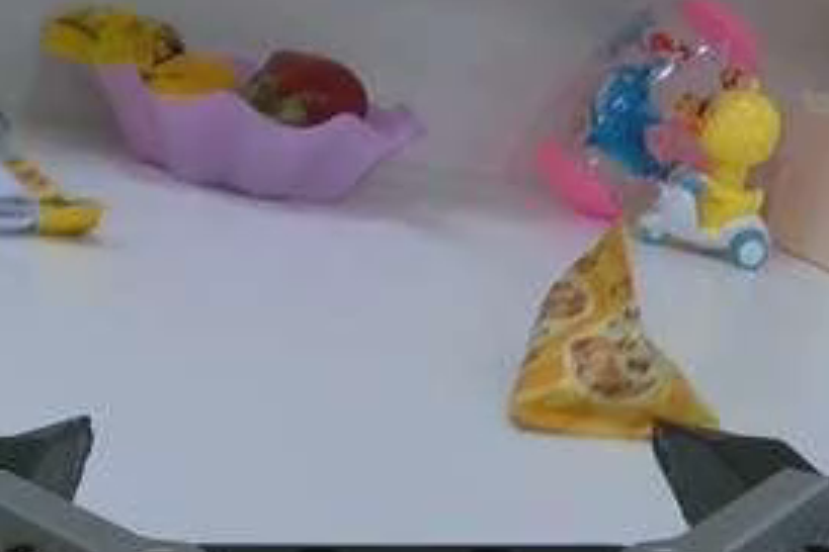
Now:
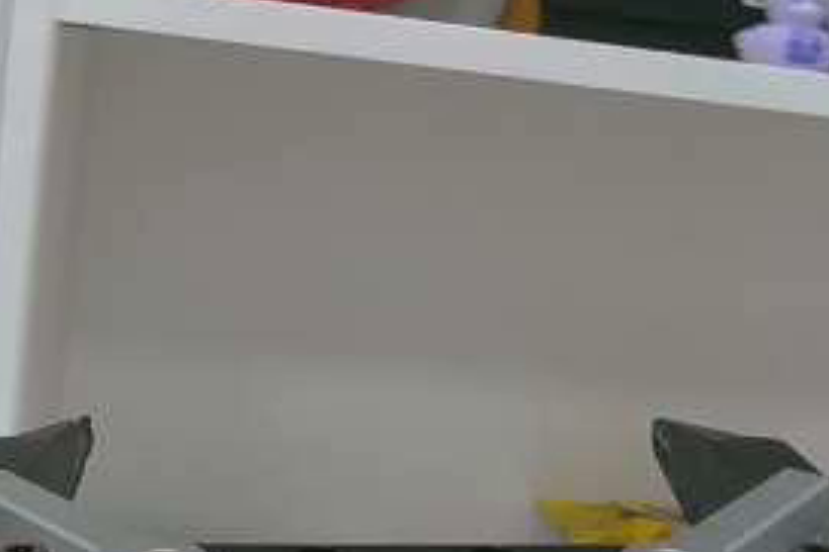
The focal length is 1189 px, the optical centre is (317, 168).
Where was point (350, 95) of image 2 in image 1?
out of view
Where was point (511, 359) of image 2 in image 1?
out of view
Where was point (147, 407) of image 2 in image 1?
out of view
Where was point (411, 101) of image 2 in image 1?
out of view
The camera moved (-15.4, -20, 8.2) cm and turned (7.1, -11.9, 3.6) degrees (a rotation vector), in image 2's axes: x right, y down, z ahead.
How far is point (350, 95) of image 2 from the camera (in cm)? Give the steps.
In image 1: out of view, so can't triangulate
Estimated depth: about 69.5 cm
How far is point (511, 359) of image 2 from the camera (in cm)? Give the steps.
In image 1: out of view, so can't triangulate
Estimated depth: about 72.7 cm
